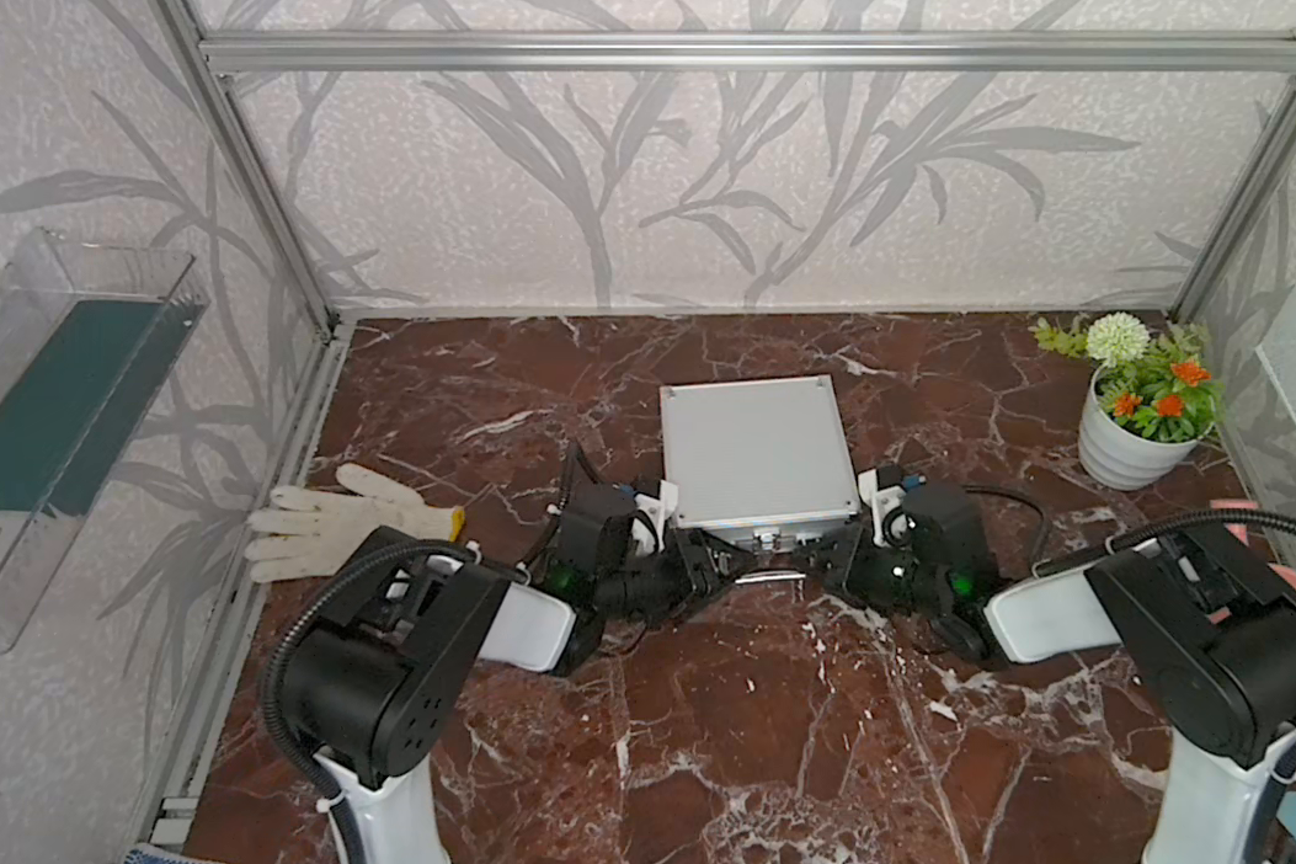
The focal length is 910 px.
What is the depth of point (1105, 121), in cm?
105.9
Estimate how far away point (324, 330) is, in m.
1.25
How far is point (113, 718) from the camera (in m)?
0.86
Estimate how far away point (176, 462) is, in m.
0.96
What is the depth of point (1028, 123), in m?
1.06
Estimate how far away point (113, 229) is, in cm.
86.4
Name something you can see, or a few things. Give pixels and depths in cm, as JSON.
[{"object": "potted artificial flower plant", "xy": [1153, 399], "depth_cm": 94.2}]
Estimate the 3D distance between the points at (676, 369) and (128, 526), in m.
0.62
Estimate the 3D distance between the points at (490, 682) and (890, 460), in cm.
51.3
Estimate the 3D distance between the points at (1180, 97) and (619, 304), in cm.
73.7
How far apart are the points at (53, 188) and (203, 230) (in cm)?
22.1
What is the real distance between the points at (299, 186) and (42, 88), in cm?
34.5
